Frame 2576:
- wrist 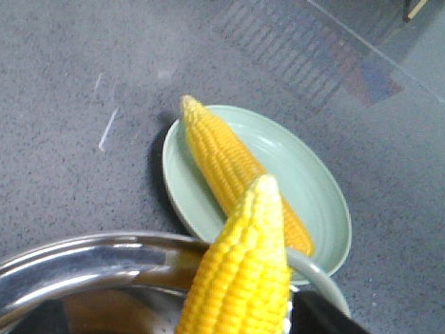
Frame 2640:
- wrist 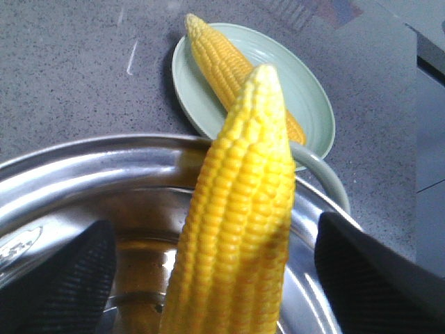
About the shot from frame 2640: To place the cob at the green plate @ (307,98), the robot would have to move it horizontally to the right in the image.
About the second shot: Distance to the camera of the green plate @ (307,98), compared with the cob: farther.
